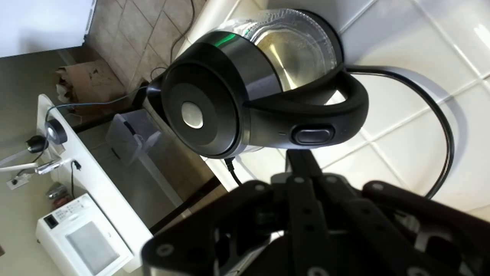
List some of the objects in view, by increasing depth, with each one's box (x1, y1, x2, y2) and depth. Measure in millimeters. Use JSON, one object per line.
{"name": "black round device", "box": [147, 11, 369, 159], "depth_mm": 243}
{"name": "black round device", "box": [45, 119, 67, 145], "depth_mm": 1693}
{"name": "white microwave", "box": [36, 194, 134, 276], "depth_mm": 1698}
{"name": "white table", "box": [37, 94, 153, 273], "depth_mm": 1744}
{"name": "clear plastic bin", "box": [106, 109, 161, 166], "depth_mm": 2229}
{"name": "cardboard box", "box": [56, 60, 128, 115], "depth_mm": 2285}

